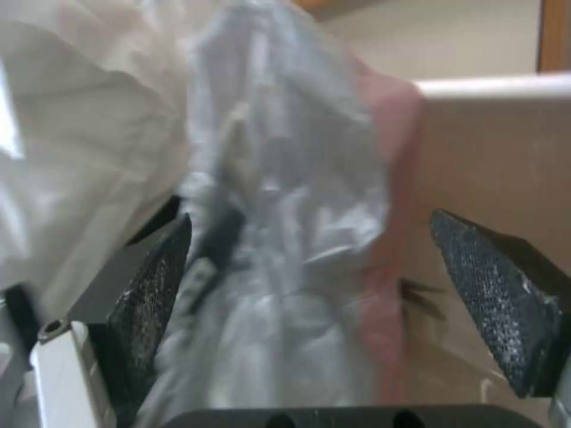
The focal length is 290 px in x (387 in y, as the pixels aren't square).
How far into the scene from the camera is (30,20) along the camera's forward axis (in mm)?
266

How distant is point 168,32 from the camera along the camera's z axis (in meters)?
0.46

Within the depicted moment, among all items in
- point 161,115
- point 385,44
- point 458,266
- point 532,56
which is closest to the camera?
point 458,266

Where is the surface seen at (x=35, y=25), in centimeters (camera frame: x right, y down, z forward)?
(-23.6, -13.2, 27.0)

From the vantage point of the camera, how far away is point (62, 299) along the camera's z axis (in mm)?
285

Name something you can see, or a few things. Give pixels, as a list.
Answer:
- bag (286, 239)

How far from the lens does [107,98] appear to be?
13.53 inches

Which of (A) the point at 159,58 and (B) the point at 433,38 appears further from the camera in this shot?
(A) the point at 159,58

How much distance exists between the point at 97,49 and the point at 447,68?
37.8cm

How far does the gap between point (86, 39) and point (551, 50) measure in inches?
17.50

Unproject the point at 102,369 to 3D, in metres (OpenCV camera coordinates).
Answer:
(-0.047, 0.030, 0.073)

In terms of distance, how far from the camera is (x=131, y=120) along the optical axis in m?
0.38

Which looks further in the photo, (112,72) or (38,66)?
(112,72)

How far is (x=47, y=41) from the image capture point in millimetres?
280

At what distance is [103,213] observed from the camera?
1.044 ft

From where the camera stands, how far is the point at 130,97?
36.6cm

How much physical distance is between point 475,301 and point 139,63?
396 millimetres

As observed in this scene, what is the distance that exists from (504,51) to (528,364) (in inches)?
10.41
